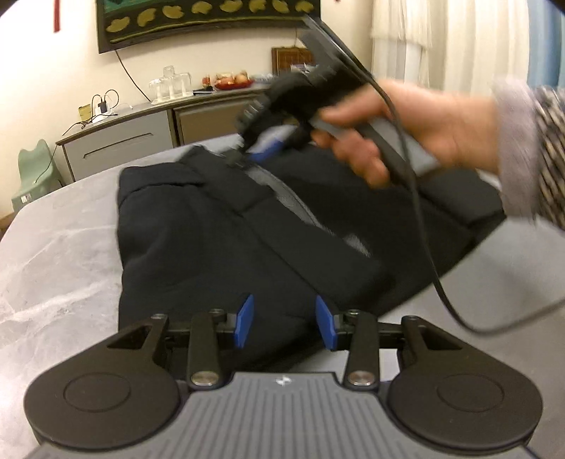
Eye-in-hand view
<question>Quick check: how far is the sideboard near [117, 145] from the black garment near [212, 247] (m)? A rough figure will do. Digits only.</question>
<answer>1.30</answer>
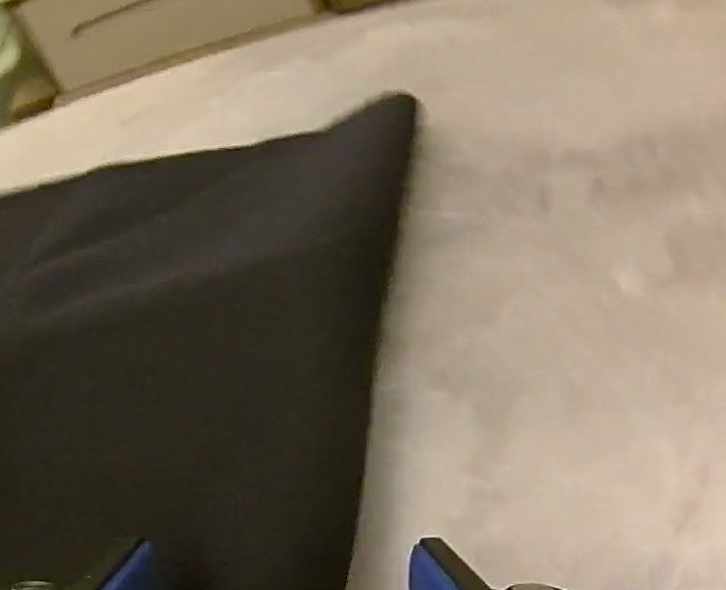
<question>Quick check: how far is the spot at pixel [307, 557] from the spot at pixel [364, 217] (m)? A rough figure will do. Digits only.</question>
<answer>0.12</answer>
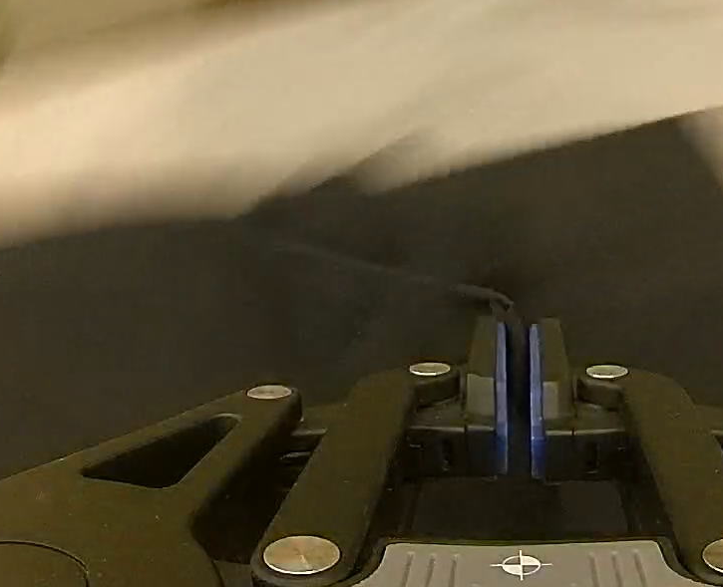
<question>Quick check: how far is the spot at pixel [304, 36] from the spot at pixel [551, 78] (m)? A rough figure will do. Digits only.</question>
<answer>0.21</answer>
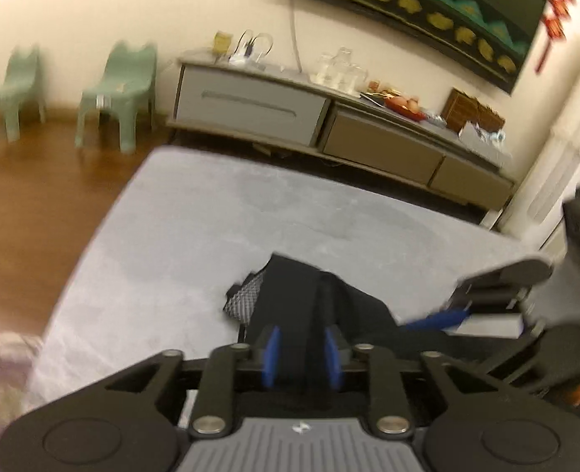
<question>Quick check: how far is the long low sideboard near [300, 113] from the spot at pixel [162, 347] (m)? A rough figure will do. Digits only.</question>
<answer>1.18</answer>
